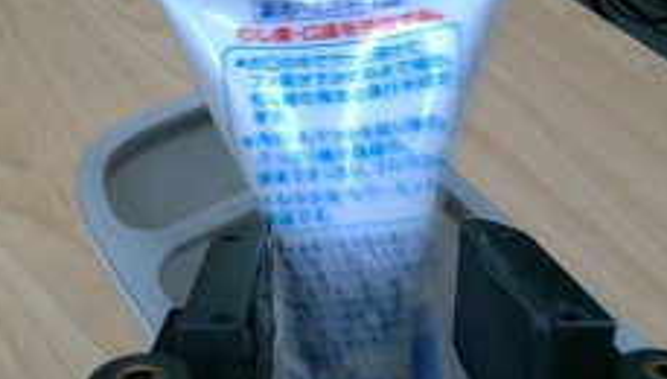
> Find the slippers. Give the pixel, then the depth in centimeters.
I can't see the slippers here.
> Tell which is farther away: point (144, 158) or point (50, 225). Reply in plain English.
In terms of distance to the camera, between point (144, 158) and point (50, 225) the larger belongs to point (50, 225).
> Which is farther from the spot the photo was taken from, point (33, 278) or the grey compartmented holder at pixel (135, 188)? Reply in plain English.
Seen from the camera, of point (33, 278) and the grey compartmented holder at pixel (135, 188) the further one is point (33, 278).
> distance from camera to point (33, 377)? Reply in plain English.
From the viewpoint of this photo, point (33, 377) is 22.2 cm away.
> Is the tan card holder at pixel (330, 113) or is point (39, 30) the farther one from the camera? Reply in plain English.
This photo doesn't show any tan card holder.
